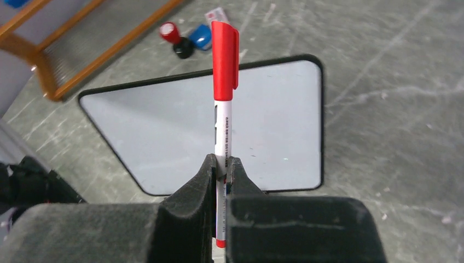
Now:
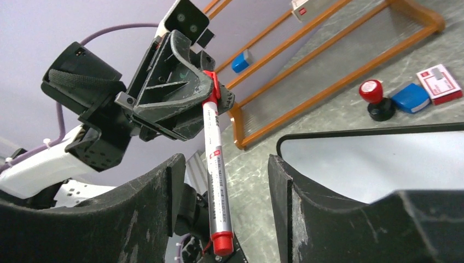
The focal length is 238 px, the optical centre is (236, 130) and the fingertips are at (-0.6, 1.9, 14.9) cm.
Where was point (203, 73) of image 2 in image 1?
out of view
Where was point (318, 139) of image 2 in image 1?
[118, 91]
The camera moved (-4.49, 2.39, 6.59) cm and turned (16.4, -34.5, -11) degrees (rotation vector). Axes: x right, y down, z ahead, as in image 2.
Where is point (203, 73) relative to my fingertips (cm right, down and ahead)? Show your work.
Match in image 1: out of view, so can't triangulate
Estimated depth ≈ 18.2 cm
Right of the camera = (x - centre x) * depth / focal length = (203 - 236) * 18.2 / 238 = -2.5 cm
Down from the camera = (y - centre y) * depth / focal length = (73 - 130) * 18.2 / 238 = -4.4 cm
From the fingertips = (right, down, depth) - fingertips = (-2.5, -4.4, 18.2) - (-0.6, 1.9, 14.9) = (-1.9, -6.3, 3.3) cm
Between the fingers? no
